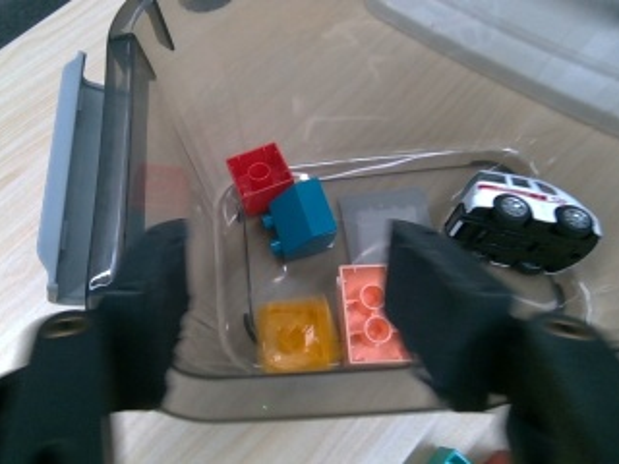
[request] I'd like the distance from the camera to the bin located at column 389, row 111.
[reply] 283 mm
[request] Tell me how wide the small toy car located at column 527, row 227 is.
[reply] 45 mm
